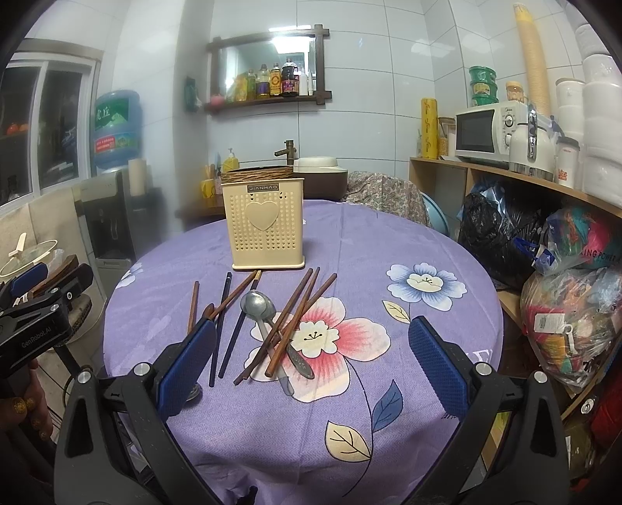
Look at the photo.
Would swinging the camera right bring the microwave seen at x=484, y=128 closer to the middle of the image?

yes

Tapping the microwave seen at x=484, y=128 on its right edge sends it which way, toward the centre or away from the centre of the image?

toward the centre

